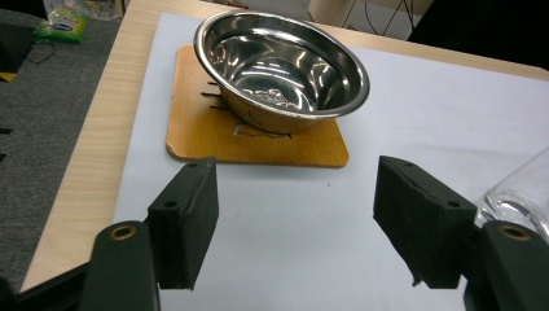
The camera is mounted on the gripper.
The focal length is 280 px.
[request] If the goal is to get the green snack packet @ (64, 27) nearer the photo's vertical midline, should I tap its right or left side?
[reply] Left
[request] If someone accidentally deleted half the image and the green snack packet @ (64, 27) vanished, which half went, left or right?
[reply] Left
